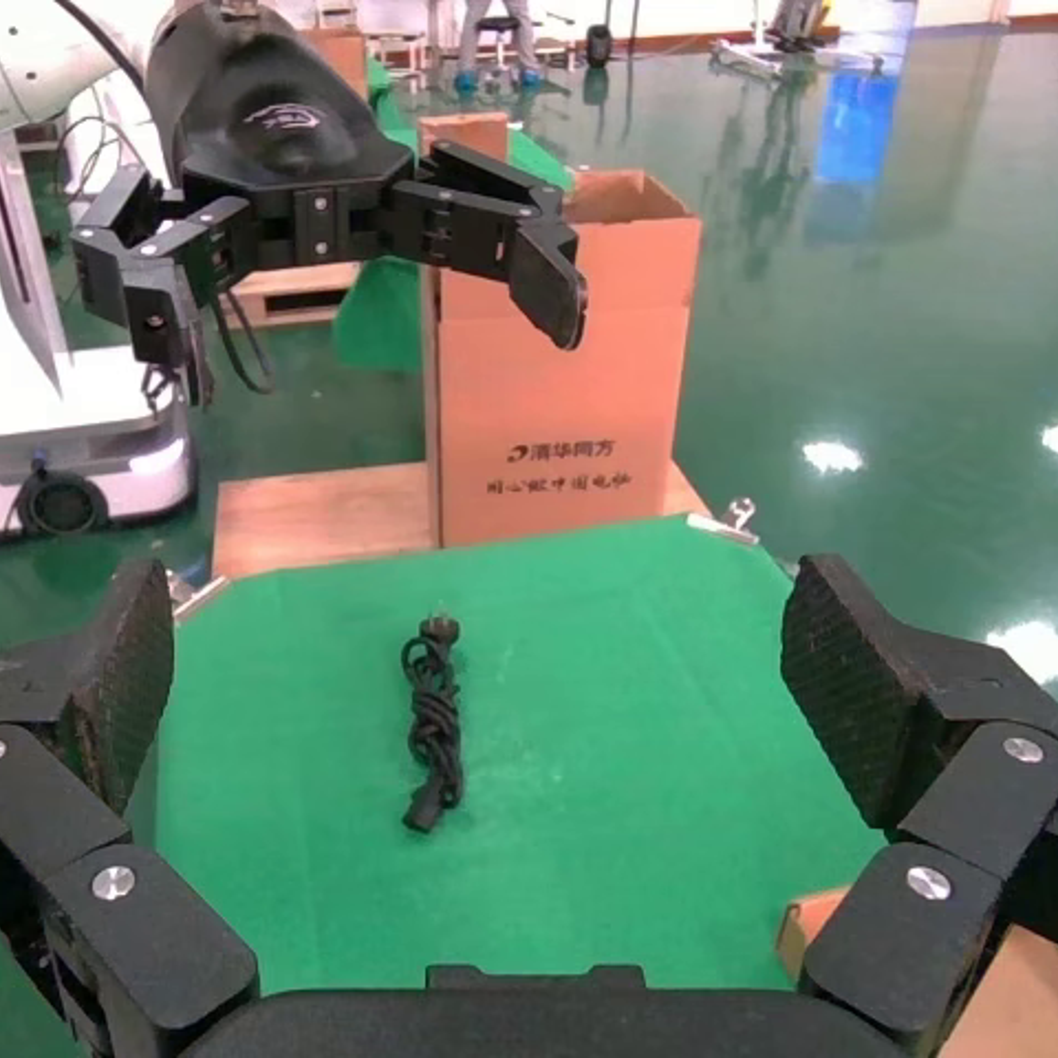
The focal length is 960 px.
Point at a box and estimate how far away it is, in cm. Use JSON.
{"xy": [556, 419], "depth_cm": 159.0}
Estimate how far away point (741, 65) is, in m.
5.76
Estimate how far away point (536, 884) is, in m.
0.66
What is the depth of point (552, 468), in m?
1.65
